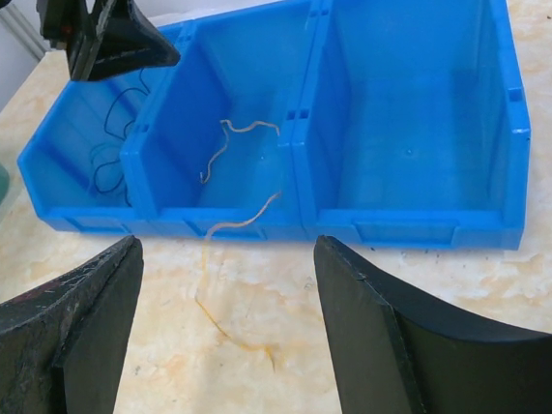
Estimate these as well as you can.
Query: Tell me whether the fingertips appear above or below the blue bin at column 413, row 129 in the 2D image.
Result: The fingertips appear below the blue bin at column 413, row 129 in the 2D image.
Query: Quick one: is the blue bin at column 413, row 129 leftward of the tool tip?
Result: No
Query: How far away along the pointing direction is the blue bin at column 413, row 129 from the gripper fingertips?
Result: 9.1 in from the fingertips.
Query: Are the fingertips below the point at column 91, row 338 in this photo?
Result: No.
